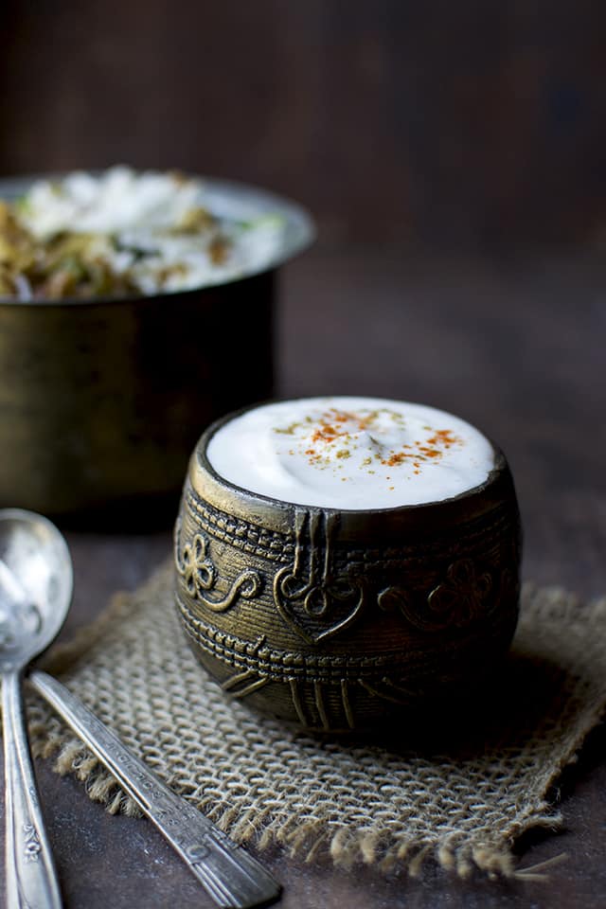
Q1. What's the biggest dimension of the brass bowl at [346, 597]? Measure in centimetres.
A1. 9.3

Q2. So how long's the white yogurt at [351, 454]? Measure in centimetres.
A2. 8.1

